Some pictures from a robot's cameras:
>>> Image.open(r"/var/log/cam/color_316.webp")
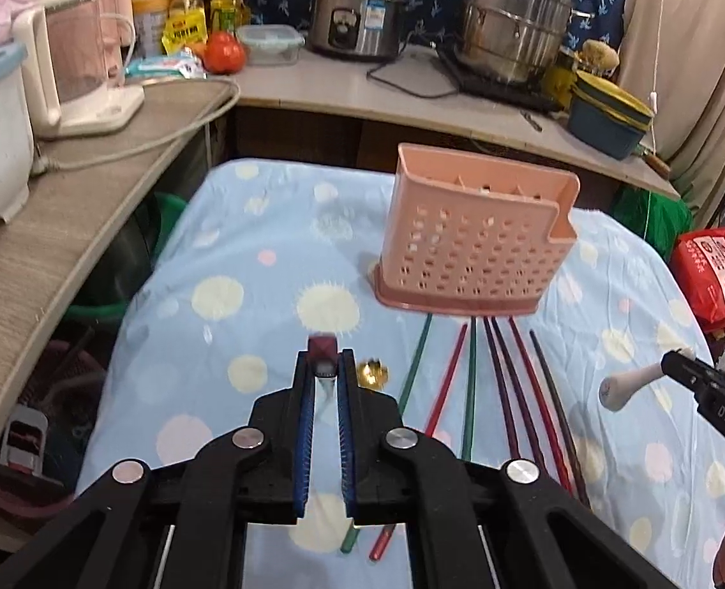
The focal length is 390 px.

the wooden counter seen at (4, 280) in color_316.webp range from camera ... 0.25 m
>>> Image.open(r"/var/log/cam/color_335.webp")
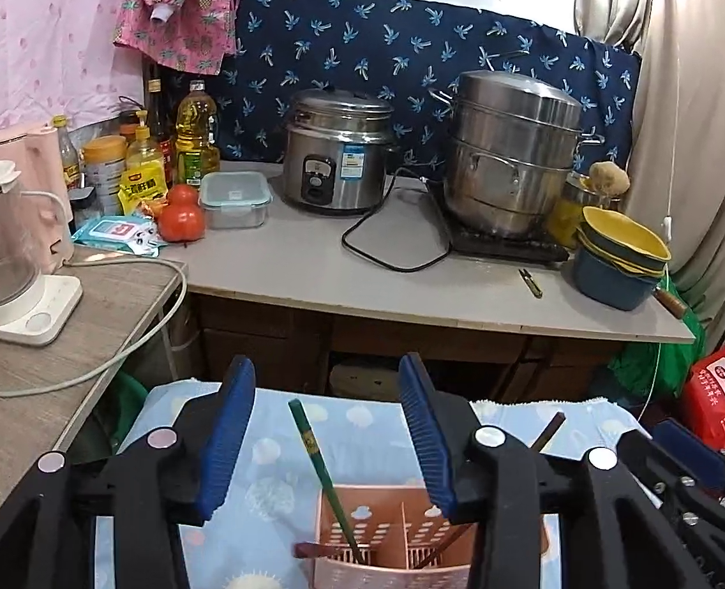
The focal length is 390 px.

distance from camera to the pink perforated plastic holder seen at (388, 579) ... 0.22 m
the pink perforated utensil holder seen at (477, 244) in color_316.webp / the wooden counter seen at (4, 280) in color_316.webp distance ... 0.44 m
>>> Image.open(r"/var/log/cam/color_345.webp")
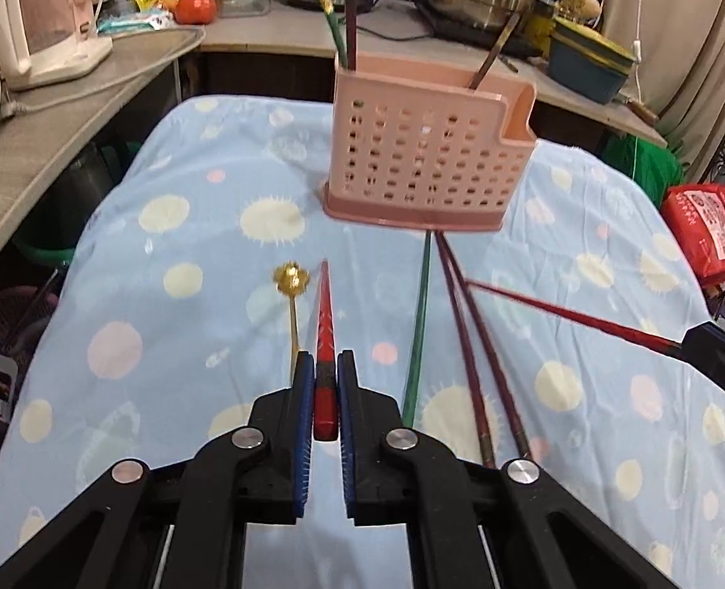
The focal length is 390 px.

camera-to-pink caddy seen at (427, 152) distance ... 0.31 m
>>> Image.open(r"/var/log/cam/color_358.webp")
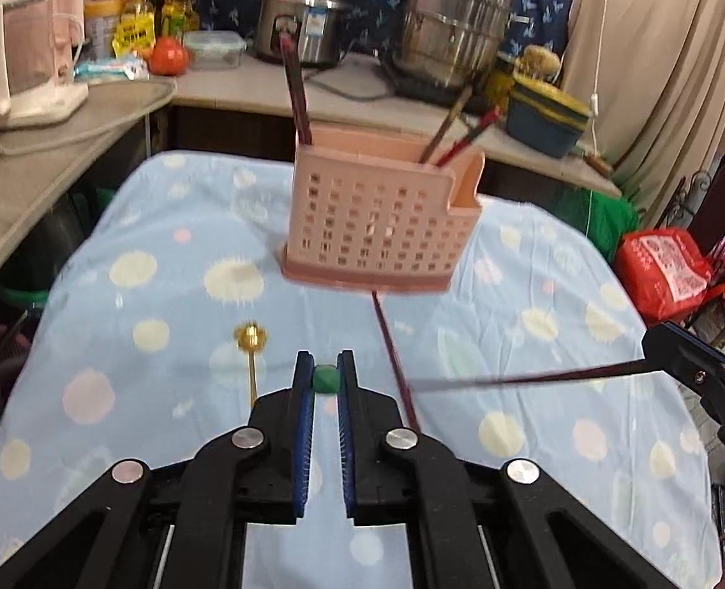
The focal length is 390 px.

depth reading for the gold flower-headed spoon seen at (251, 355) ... 0.32 m
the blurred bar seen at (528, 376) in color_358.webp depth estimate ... 0.37 m
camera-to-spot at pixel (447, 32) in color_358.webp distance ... 0.74 m
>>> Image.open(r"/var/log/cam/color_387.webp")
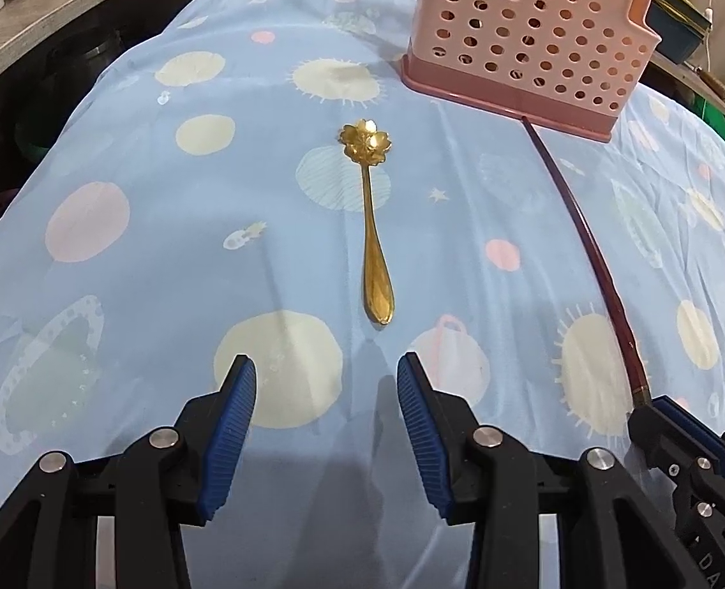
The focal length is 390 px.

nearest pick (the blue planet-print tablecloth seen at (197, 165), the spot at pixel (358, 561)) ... The spot at pixel (358, 561)
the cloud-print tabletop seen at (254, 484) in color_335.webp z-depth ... 0.37 m
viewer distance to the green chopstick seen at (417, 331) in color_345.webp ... 0.30 m
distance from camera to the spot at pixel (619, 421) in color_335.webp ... 0.49 m
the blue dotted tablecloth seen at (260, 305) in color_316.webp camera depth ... 0.37 m
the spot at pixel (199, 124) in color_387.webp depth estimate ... 0.19 m
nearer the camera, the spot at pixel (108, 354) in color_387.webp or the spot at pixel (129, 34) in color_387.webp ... The spot at pixel (108, 354) in color_387.webp
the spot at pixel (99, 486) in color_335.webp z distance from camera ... 0.06 m
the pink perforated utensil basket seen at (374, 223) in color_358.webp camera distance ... 0.35 m
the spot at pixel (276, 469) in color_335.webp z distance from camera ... 0.39 m
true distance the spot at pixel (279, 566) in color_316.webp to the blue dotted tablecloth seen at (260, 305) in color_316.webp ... 0.24 m
